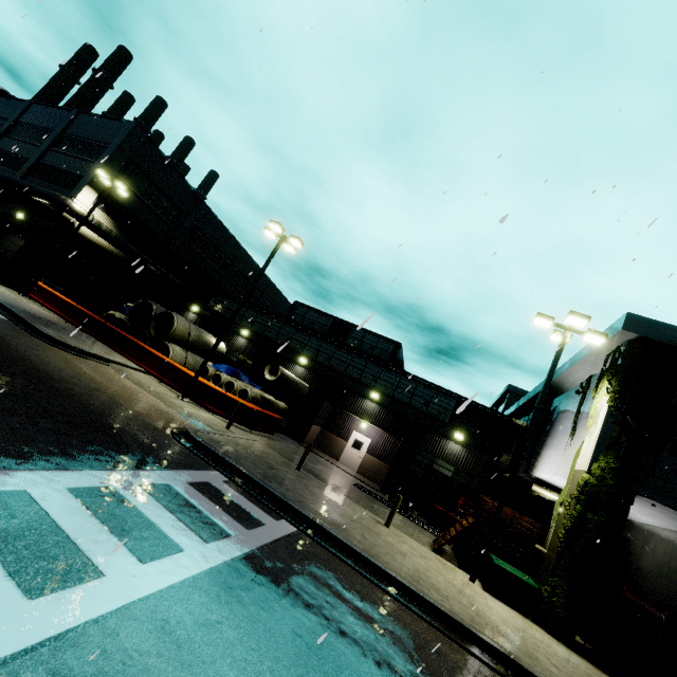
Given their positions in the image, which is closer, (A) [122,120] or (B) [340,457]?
(B) [340,457]

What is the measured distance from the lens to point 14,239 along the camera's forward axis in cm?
2544

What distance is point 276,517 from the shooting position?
846 cm

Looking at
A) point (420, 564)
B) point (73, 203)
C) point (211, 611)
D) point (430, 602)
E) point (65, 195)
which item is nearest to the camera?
point (211, 611)

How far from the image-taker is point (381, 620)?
6266 mm

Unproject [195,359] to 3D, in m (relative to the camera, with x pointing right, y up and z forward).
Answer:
(-9.49, -1.37, 22.42)

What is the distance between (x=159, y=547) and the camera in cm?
495

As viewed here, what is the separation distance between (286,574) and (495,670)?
4.63 m

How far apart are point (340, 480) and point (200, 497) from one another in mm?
11567

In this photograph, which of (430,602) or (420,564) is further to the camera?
(420,564)

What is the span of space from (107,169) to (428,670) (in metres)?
32.7

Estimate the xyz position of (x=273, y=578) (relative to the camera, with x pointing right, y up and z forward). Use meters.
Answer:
(-1.11, -4.07, 5.75)

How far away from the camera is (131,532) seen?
16.3 ft

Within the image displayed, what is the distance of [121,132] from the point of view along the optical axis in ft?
85.0

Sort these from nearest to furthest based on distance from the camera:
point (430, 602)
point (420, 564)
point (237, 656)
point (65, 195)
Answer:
1. point (237, 656)
2. point (430, 602)
3. point (420, 564)
4. point (65, 195)

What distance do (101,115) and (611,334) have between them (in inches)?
1489

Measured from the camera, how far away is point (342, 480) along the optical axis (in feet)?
59.2

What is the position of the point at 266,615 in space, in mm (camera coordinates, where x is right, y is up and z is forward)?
(-1015, -3875, 4742)

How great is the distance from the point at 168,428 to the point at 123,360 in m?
9.05

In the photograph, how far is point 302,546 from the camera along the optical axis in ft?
24.9

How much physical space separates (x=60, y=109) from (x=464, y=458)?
144ft

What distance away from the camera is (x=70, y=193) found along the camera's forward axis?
2512cm

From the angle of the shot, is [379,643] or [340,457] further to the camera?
[340,457]
